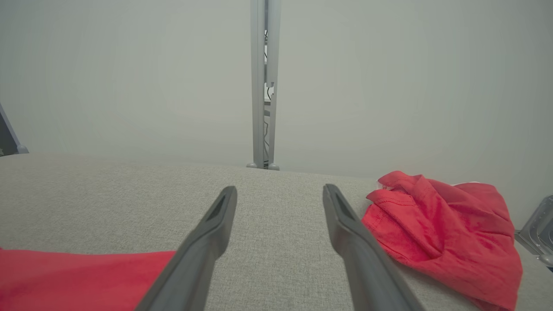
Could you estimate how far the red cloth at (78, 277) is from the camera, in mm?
171 millimeters
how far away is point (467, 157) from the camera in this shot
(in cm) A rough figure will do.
62 centimeters
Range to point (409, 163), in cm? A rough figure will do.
65 centimeters
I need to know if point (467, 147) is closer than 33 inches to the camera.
yes
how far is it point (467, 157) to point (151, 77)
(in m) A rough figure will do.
0.97 meters
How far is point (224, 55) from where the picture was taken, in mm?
585 millimeters
